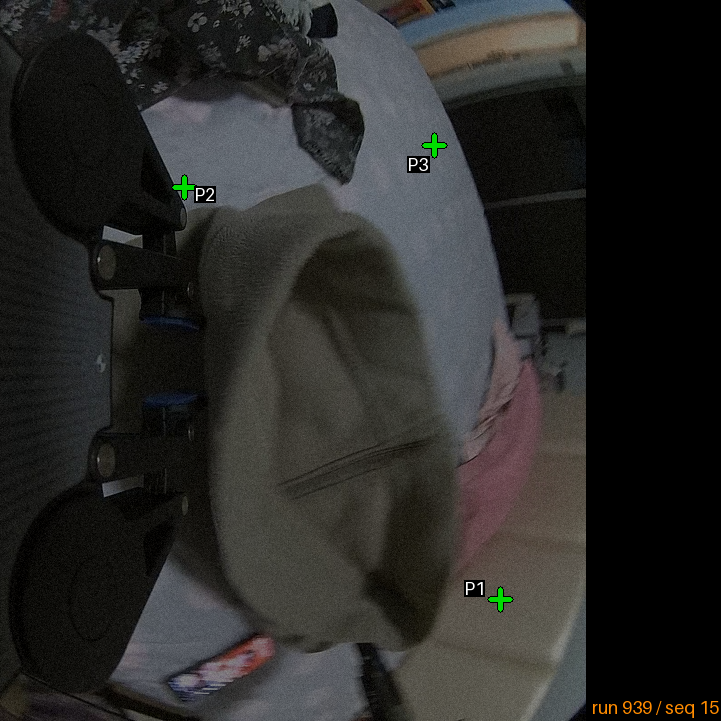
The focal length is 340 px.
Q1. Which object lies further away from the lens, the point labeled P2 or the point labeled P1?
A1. point labeled P1

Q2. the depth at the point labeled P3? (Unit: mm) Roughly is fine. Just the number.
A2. 799

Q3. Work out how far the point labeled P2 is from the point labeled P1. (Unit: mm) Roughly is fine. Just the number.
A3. 1323

